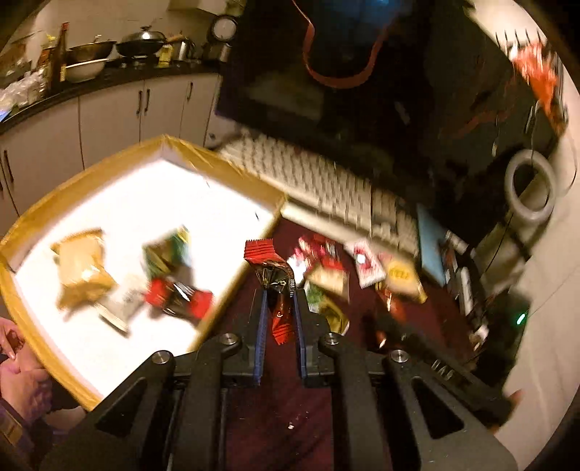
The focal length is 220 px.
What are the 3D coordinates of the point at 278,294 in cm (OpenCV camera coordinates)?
(-0.1, 3.2, 12.4)

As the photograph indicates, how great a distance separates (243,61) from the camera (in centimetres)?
31.8

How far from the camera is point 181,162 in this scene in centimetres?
32.0

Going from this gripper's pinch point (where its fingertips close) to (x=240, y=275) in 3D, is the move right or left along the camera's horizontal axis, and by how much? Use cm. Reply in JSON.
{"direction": "left", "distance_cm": 3.3}

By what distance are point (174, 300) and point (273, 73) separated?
395 millimetres

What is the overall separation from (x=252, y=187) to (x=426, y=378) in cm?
30.1

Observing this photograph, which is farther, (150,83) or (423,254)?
(150,83)

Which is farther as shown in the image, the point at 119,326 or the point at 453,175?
the point at 453,175

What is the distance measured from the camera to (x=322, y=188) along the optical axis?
0.372m

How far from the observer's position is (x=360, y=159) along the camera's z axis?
0.408 meters

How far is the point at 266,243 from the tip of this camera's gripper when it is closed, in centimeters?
3.3

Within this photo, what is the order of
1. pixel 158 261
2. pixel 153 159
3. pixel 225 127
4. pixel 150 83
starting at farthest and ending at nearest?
pixel 225 127
pixel 150 83
pixel 153 159
pixel 158 261

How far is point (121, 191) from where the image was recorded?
0.244 metres

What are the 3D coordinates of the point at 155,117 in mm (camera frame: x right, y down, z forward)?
(-686, -668, 967)

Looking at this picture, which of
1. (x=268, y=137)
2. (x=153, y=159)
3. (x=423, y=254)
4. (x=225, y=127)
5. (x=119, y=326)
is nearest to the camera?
(x=119, y=326)

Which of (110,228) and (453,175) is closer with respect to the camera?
(110,228)

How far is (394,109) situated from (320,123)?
0.144 metres

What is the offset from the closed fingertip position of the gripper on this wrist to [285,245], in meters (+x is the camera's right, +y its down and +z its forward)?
(0.008, -0.025, 0.158)

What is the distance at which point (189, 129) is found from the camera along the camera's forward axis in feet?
4.391

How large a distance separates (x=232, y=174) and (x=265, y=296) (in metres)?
0.244

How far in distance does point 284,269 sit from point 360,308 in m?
0.175

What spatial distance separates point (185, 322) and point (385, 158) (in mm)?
431

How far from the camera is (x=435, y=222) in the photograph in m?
0.440

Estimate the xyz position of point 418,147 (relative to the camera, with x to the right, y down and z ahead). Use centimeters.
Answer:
(26.9, -17.6, 34.9)

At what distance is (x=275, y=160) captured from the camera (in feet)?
1.223

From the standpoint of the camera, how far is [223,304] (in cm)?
17.2

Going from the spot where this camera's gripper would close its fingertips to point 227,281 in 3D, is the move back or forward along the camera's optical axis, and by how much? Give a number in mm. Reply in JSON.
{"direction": "forward", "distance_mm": 90}
